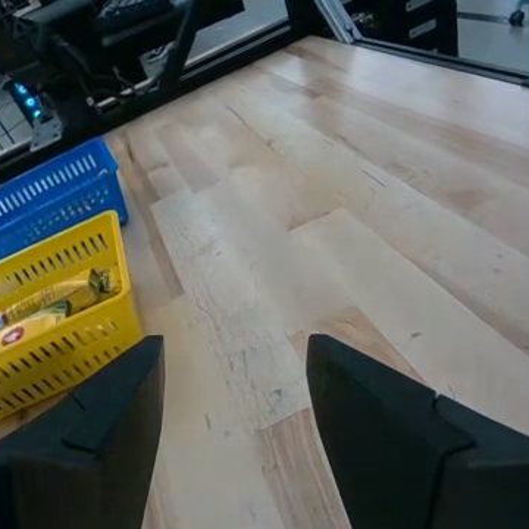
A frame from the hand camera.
1. With the gripper at the image centre, which of its sides is more likely to bump the yellow basket at (16, 376), right or left?
Left.
2. Which half, bottom or top, does the yellow basket at (16, 376) occupy after the frame is given a three-quarter turn clockwise?
Bottom.
3. Which thirds line could the blue basket at (25, 225) reach without crossing the centre of the frame: right or left?
Left.
4. Does moving the blue basket at (25, 225) to the image centre require decreasing its x-coordinate?
No.
